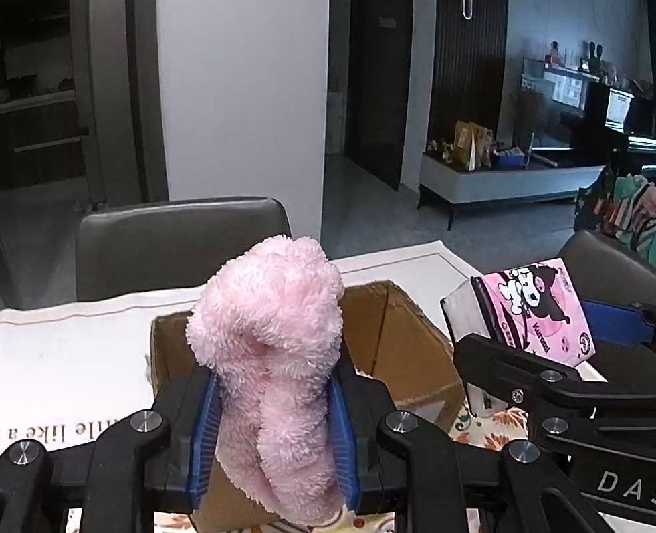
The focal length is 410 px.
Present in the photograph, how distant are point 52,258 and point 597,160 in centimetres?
424.8

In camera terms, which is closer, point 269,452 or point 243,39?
point 269,452

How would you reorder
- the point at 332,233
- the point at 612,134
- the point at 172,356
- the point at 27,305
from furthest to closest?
the point at 612,134 > the point at 332,233 > the point at 27,305 > the point at 172,356

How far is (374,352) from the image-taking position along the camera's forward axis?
0.452 meters

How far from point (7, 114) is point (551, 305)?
352.0 cm

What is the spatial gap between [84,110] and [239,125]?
24.63 inches

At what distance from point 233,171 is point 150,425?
1.412m

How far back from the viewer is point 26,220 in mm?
2275

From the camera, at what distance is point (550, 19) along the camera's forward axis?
249.9 cm

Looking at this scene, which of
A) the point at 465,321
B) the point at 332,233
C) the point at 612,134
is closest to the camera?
the point at 465,321

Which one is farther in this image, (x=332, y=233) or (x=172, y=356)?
(x=332, y=233)

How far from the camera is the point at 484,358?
0.138 meters

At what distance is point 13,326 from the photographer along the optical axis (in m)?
0.490

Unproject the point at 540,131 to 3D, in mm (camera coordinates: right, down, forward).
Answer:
(1775, -1055, 2921)

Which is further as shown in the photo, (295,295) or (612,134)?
(612,134)

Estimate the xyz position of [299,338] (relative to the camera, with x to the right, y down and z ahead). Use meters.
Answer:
(-0.007, 0.018, 0.100)

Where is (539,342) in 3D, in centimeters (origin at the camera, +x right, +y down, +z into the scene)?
(8.6, 3.1, 14.9)

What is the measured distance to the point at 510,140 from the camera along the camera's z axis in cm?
281.8

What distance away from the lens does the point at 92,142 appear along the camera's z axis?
135.4 cm

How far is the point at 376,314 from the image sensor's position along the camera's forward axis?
0.423m

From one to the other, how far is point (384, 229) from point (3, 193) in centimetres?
297.4

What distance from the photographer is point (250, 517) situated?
0.981ft
